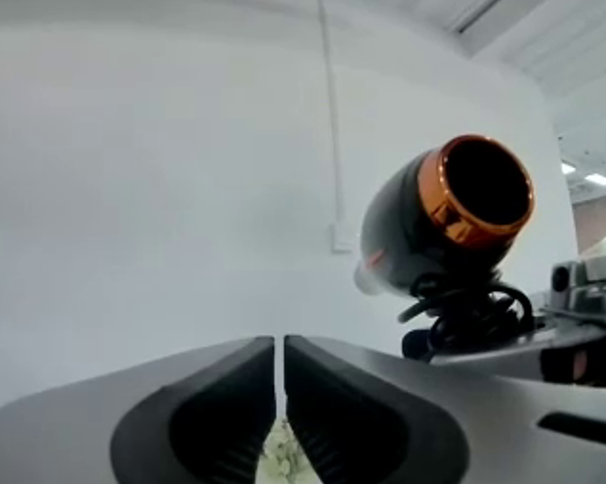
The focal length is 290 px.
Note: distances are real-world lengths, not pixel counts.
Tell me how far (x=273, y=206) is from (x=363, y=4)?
115.4cm

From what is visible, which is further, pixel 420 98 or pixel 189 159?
pixel 420 98

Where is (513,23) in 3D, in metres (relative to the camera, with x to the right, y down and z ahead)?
(1.141, -1.106, 1.072)

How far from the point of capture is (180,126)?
30.63 inches

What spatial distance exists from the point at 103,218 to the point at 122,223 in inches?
2.24

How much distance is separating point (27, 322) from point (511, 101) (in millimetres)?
2560

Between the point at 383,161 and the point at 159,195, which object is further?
the point at 383,161

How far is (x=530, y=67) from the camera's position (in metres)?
1.63

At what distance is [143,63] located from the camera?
74.4cm

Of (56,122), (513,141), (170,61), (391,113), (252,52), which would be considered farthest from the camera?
(513,141)

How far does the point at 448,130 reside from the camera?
1.21m

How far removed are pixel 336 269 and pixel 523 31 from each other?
1754 mm

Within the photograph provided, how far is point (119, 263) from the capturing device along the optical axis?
690 millimetres

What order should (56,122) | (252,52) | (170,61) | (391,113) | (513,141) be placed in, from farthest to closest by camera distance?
(513,141) > (391,113) > (252,52) > (170,61) > (56,122)

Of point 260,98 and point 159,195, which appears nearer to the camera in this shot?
point 159,195

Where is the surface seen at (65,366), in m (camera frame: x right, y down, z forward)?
(-0.623, 0.355, 0.608)

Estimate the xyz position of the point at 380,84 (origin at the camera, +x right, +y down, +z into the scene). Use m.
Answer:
(0.335, -0.658, 1.086)

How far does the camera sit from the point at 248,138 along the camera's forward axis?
85.4cm

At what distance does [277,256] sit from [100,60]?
869 millimetres

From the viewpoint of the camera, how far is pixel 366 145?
1.02m

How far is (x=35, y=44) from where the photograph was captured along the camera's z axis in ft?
1.97

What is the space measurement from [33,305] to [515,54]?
282.2 centimetres

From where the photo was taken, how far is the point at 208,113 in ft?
2.67
